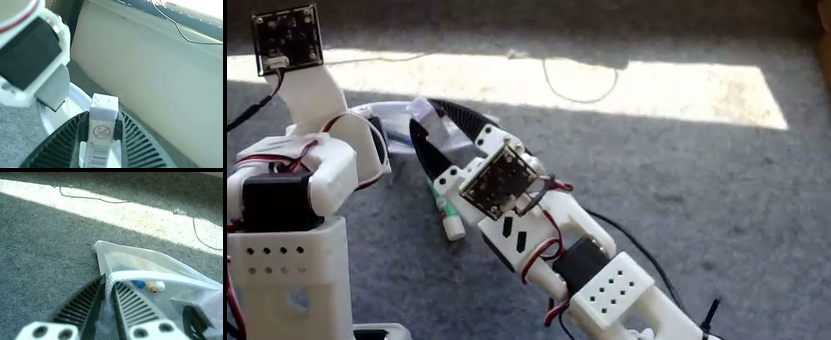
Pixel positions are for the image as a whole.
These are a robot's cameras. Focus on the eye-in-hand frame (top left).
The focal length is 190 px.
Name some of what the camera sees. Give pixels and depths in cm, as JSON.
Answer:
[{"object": "white box", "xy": [99, 147], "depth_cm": 12.4}]

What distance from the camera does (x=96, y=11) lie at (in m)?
0.655

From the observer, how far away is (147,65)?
52.1 cm

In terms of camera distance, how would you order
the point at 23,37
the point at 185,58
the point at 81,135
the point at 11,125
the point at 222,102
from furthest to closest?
the point at 185,58
the point at 222,102
the point at 11,125
the point at 81,135
the point at 23,37

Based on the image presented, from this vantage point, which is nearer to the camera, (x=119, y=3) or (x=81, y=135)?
(x=81, y=135)

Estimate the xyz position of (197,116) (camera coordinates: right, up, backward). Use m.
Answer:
(0.198, -0.074, -0.434)

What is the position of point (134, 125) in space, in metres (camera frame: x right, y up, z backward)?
(0.014, -0.025, -0.112)

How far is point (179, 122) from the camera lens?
0.466m

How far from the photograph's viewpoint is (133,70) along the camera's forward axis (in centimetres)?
55.4

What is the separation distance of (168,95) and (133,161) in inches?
16.48

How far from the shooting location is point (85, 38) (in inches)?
27.66

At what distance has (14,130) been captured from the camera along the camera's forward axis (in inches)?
13.97

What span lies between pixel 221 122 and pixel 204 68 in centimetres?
12.0

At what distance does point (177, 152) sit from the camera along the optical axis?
458 mm

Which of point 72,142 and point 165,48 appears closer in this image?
point 72,142

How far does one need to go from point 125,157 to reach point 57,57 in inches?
2.36

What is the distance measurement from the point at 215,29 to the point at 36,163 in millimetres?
435

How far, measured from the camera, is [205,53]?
41.4 cm
